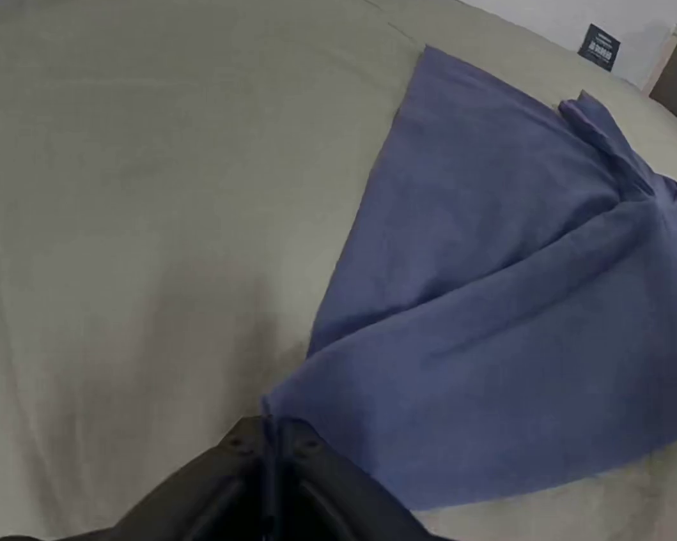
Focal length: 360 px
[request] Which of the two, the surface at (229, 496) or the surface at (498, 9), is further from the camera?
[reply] surface at (498, 9)
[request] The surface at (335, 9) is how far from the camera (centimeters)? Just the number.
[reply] 42.0
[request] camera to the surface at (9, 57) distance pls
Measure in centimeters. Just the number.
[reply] 23.2
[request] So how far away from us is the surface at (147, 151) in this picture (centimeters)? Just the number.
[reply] 18.6
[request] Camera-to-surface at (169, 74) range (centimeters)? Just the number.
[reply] 23.8
